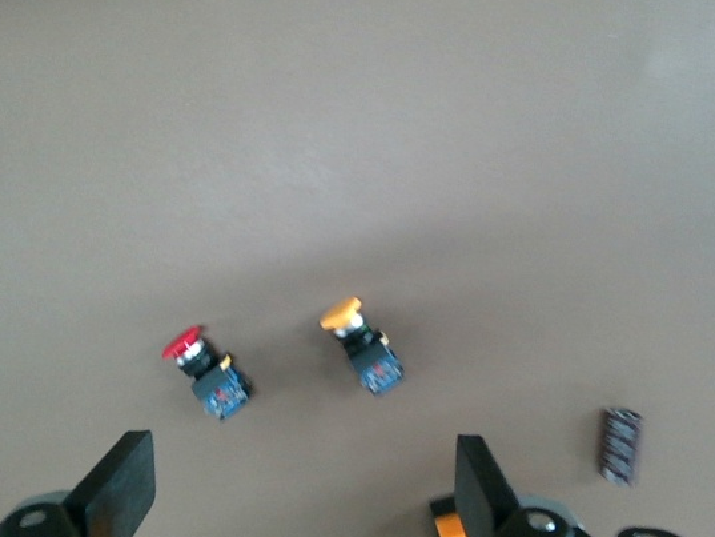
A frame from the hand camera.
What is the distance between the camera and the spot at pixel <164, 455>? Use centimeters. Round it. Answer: 46
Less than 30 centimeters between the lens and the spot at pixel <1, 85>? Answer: nope
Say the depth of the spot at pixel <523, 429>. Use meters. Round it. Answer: 0.48
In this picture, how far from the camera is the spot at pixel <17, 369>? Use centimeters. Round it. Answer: 44
